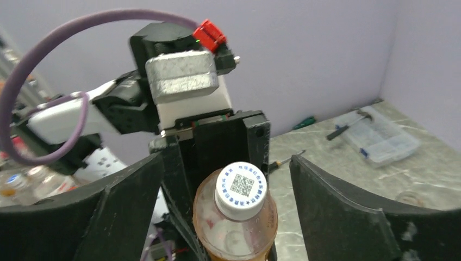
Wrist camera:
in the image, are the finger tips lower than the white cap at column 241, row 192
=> no
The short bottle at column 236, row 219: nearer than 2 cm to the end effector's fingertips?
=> no
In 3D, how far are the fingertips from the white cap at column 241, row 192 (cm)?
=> 2.7
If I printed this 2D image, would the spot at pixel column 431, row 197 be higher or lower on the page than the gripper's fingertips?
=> lower
